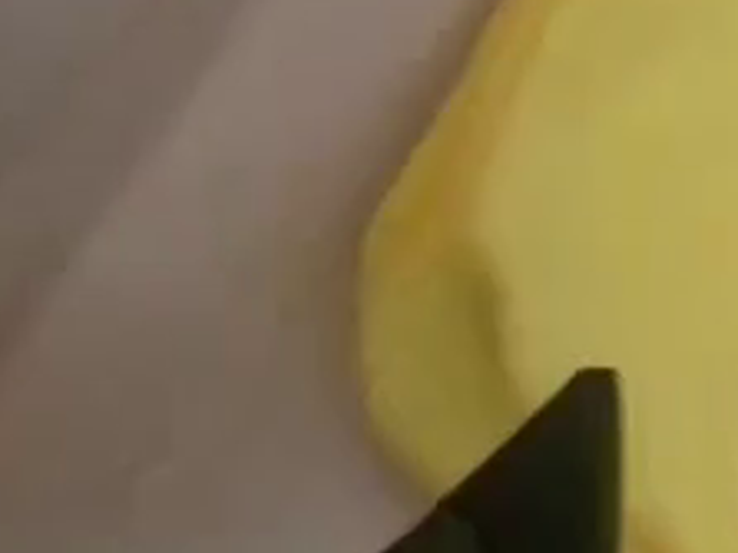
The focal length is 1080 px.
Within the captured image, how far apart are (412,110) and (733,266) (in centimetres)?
6.0

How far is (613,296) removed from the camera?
0.150 meters

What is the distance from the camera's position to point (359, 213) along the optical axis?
0.438ft

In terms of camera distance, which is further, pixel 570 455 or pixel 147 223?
pixel 147 223

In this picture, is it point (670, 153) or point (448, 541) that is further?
point (670, 153)

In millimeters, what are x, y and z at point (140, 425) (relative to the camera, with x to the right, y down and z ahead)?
(-24, 16, 124)

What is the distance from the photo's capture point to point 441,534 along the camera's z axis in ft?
0.229

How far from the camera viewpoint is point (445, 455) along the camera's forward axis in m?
0.140

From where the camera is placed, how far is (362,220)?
134mm

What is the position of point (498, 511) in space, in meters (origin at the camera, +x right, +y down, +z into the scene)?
(0.009, 0.016, 0.072)

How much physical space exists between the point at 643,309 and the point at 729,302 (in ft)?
0.057

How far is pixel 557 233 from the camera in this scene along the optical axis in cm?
14.5

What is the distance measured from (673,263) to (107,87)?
82mm

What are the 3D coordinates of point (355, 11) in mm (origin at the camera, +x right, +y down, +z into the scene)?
(-1, -32, 132)

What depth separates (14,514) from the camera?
12.0 centimetres

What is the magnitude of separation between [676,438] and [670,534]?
0.57 inches

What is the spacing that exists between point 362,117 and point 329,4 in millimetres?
14

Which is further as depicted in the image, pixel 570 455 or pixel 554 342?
pixel 554 342

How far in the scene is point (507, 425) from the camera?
0.143m

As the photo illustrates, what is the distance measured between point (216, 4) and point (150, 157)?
19 mm

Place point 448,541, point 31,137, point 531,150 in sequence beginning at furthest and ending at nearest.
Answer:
1. point 531,150
2. point 31,137
3. point 448,541

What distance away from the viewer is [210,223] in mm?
126

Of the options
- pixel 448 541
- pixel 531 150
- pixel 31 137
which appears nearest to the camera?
pixel 448 541
